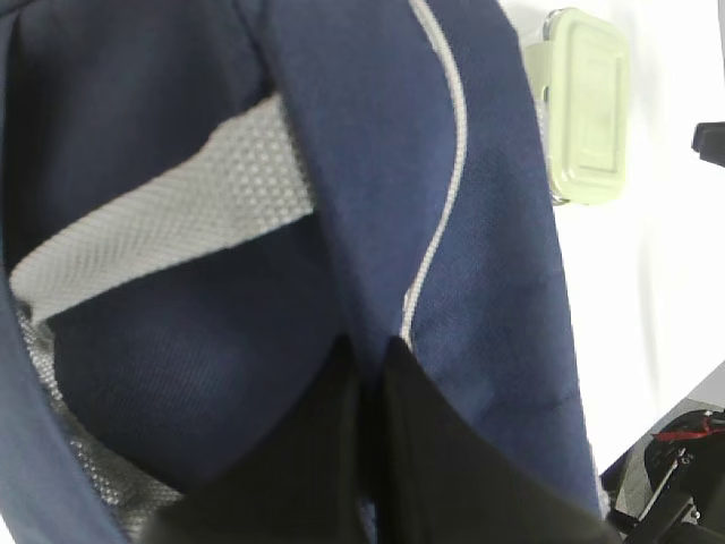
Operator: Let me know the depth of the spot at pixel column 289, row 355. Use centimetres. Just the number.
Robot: 11.8
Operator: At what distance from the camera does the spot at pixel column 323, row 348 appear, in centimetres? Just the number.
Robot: 11.7
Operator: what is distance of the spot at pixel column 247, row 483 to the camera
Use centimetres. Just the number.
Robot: 6.5
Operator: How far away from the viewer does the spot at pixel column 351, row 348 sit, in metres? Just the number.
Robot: 0.110
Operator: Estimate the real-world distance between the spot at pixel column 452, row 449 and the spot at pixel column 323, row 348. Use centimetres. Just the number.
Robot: 4.6
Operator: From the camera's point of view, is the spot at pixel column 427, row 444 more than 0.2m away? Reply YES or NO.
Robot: NO
